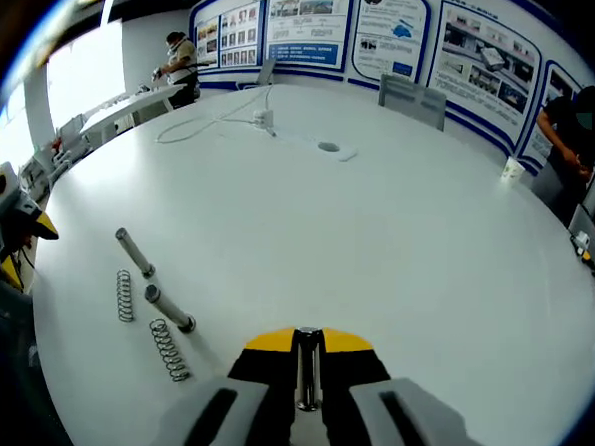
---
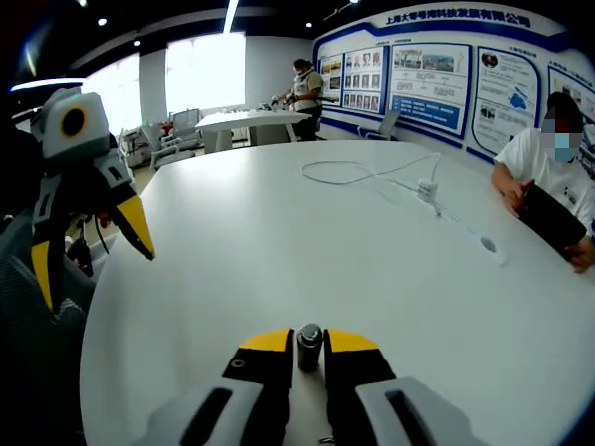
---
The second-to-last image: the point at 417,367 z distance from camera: 12 centimetres
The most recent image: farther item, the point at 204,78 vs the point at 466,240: The point at 204,78
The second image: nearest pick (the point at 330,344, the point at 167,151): The point at 330,344
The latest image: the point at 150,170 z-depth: 331 centimetres
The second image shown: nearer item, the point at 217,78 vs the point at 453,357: The point at 453,357
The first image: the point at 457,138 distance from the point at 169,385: 217 centimetres
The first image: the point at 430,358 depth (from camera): 12 centimetres
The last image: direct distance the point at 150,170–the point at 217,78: 227 centimetres
